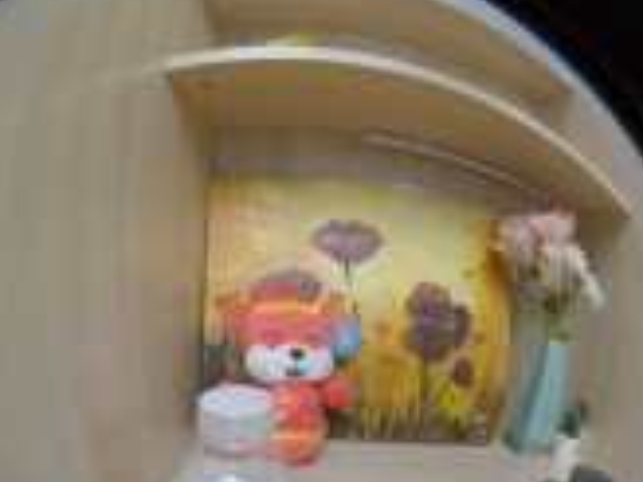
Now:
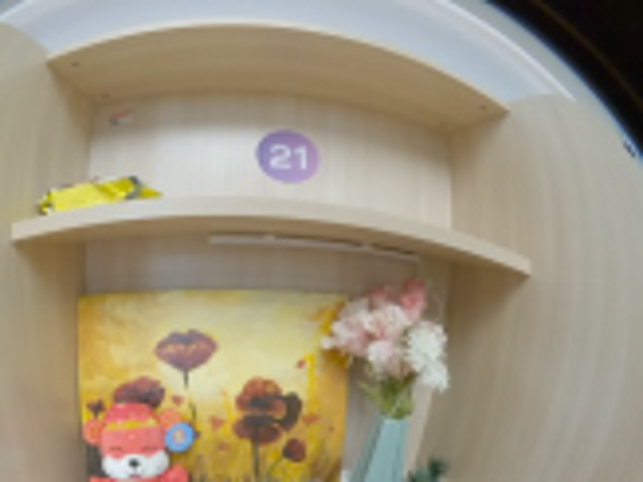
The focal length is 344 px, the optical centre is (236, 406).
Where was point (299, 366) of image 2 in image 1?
[466, 276]
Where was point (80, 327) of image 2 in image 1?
[212, 210]
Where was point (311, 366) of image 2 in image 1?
[477, 278]
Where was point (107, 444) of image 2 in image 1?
[257, 330]
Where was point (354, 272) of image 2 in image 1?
[497, 198]
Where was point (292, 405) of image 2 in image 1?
[461, 318]
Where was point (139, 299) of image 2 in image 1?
[288, 185]
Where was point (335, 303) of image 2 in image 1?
[489, 220]
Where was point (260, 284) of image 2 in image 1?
[416, 191]
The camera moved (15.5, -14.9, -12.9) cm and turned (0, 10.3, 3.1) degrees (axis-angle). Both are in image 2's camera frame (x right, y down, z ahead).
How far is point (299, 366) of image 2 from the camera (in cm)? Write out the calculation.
Match in image 1: (466, 276)
Lens distortion: too large to triangulate
Estimated depth: about 59.9 cm
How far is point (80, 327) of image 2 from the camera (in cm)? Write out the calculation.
Match in image 1: (212, 210)
Lens distortion: too large to triangulate
Estimated depth: about 57.9 cm
